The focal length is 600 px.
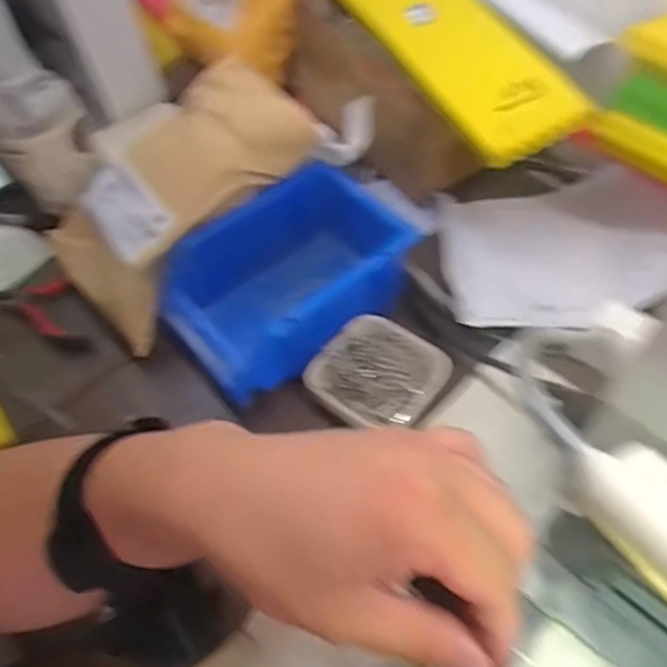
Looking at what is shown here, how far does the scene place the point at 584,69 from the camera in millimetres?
453

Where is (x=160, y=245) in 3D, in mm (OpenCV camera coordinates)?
(-135, -69, 472)

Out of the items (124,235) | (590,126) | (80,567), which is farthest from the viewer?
(124,235)

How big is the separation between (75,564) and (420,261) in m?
0.355

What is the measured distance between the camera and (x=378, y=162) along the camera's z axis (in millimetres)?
601

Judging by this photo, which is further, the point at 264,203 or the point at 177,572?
the point at 264,203

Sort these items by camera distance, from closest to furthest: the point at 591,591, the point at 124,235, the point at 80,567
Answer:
the point at 80,567 < the point at 591,591 < the point at 124,235

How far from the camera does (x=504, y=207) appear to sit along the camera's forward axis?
562 mm

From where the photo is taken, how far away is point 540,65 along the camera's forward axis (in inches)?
17.22

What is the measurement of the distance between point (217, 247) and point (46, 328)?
0.556 ft

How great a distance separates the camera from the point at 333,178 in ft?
1.673

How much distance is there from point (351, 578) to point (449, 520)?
0.041 m

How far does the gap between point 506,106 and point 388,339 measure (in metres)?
0.188

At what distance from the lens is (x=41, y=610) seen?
32.6 centimetres

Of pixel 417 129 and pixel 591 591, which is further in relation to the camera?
pixel 417 129

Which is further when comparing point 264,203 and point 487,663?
point 264,203

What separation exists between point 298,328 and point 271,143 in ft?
0.478

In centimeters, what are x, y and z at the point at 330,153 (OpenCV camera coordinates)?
(-0.2, -15.1, 50.4)

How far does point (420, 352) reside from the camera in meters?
0.449

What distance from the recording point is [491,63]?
456mm

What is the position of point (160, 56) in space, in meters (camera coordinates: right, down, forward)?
(-0.211, -0.339, 0.738)

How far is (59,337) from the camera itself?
1.672 ft

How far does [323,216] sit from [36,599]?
35.7 cm
